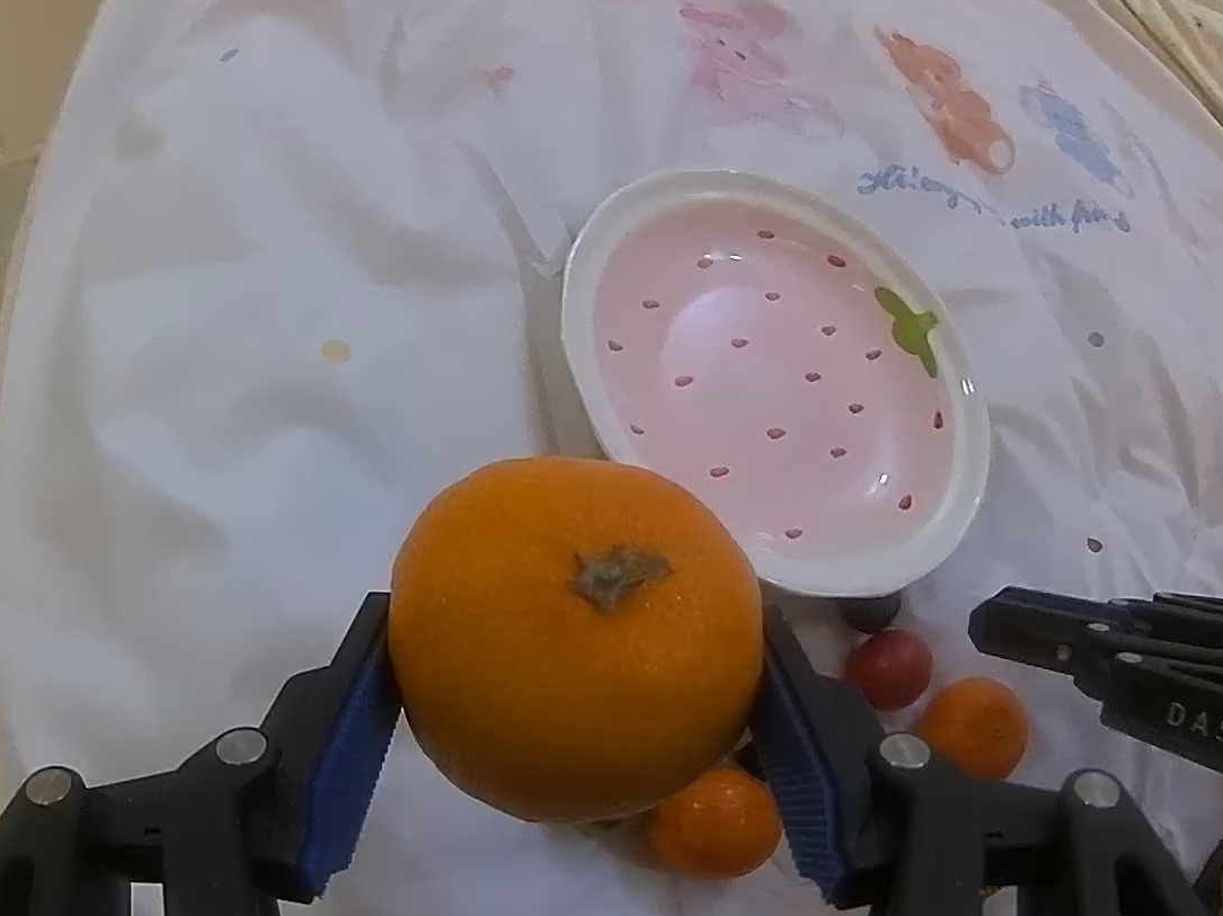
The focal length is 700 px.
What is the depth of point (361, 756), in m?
0.083
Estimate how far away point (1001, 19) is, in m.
0.490
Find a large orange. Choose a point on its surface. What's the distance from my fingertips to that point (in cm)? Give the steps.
Where the fingertips would meet: pixel (569, 619), depth ≈ 13.1 cm
Large orange: pixel (576, 612), depth ≈ 8.5 cm
Ahead = object depth − fingertip depth = 8.5 − 13.1 = -4.6 cm
Right of the fingertips ≈ 0.1 cm
Down from the fingertips ≈ -1.3 cm
Distance = √(ahead² + right² + down²) = √((-4.6)² + 0.1² + (-1.3)²) = 4.8 cm
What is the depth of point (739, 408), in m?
0.277
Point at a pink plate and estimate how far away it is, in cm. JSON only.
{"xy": [758, 353], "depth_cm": 29.2}
